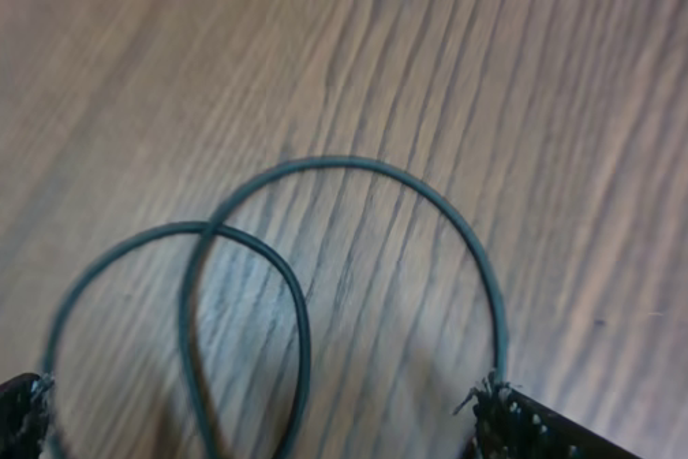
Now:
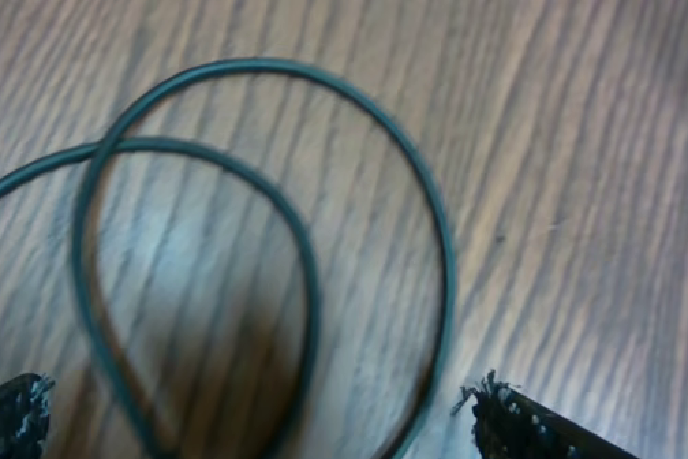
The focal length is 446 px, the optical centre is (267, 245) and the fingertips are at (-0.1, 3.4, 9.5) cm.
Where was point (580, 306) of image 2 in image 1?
out of view
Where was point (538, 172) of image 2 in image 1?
[638, 262]
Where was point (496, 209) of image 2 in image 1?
[594, 296]
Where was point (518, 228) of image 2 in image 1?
[617, 314]
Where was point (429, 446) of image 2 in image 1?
out of view
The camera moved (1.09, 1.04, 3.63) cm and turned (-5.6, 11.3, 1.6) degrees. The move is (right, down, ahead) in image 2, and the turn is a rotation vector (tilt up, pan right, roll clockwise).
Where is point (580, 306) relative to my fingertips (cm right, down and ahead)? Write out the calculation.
Same point in image 1: out of view, so can't triangulate
Depth by eye ≈ 14.3 cm
Right of the camera ≈ 10.2 cm
Down from the camera ≈ 2.0 cm
Offset = (right, down, depth) - fingertips = (10.2, 2.0, 14.3) - (-0.1, 3.4, 9.5) = (10.3, -1.4, 4.8) cm
Is that point where the fingertips would close? no
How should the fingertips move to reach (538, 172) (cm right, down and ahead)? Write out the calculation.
Same point in image 1: (638, 262)
Lens distortion: small
With the camera's turn undone = (638, 262) rotated by (5.6, -11.3, -1.6) degrees = (509, 211)
Disparity in y = 211 - 172 = 39 px
Pixels from centre = 211 - 245 = -34 px
Depth = (focal length × move down - pixels from centre × move ahead) / disparity = (446 × 1.04 - (-34) × 3.63) / 39 = (463.84 - (-123.42)) / 39 = 587.26 / 39 = 15.1 cm
Right of the camera = (x - centre x) × depth / focal length = (538 - 267) × 15.1 / 446 = 9.2 cm
Down from the camera = (y - centre y) × depth / focal length = (172 - 245) × 15.1 / 446 = -2.5 cm
Offset = (right, down, depth) - fingertips = (9.2, -2.5, 15.1) - (-0.1, 3.4, 9.5) = (9.3, -5.9, 5.6) cm
Is that point where the fingertips would close? no
